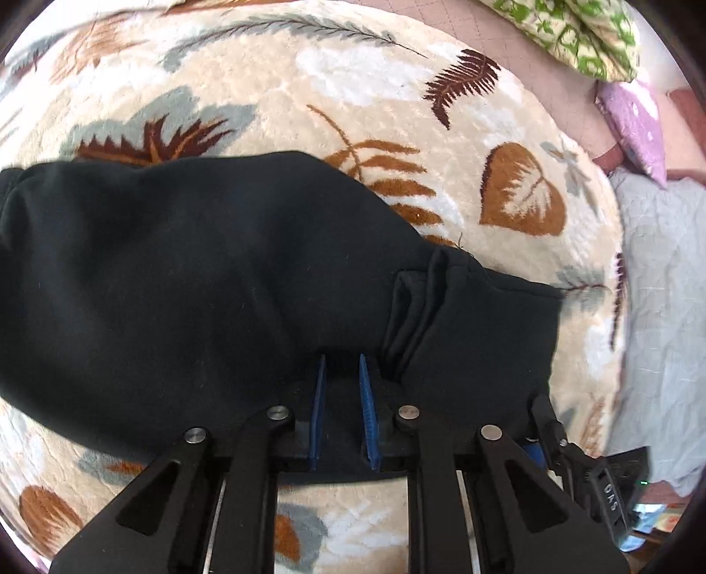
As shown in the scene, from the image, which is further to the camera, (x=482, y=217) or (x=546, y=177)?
(x=546, y=177)

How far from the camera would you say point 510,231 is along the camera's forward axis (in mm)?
184

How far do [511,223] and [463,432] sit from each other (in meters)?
0.184

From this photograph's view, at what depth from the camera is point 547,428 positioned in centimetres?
12.5

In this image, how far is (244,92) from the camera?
5.44 inches

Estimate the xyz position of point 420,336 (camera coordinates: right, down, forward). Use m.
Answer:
(0.040, 0.023, 0.129)

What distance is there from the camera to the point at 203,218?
0.356ft

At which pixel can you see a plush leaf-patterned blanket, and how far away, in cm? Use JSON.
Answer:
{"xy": [274, 88], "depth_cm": 14.4}

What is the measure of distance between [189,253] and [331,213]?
6.7cm

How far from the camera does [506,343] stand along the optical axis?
0.473 feet

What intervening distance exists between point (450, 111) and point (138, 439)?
31.7cm

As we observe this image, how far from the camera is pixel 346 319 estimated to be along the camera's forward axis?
12.4 centimetres

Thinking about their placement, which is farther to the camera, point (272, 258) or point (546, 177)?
point (546, 177)

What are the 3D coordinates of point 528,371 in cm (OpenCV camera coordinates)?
(13.2, 5.8, 15.0)

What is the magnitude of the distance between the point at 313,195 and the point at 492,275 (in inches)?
4.43

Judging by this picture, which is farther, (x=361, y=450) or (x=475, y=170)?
(x=475, y=170)

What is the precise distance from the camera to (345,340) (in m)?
0.123

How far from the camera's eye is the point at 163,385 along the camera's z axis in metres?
0.098
